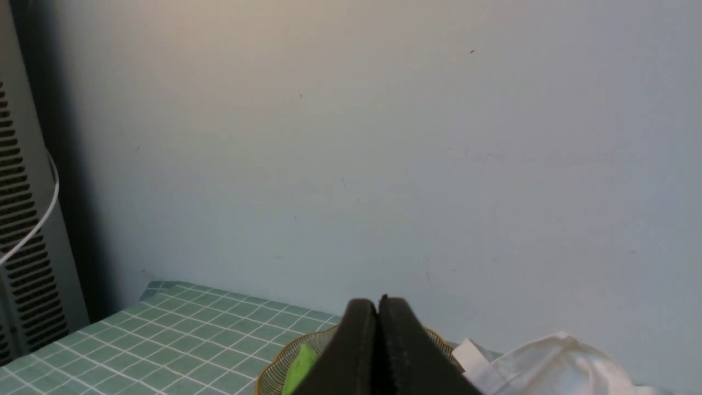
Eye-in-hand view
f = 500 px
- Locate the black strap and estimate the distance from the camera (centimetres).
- I don't see a black strap.
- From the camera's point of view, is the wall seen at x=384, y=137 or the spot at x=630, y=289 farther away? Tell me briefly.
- The more distant is the wall seen at x=384, y=137.
